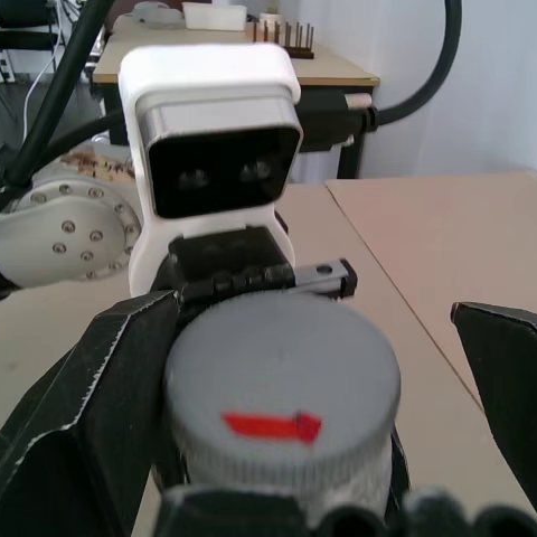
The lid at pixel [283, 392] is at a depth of 8.4 centimeters.
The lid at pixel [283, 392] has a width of 4.5 centimeters.
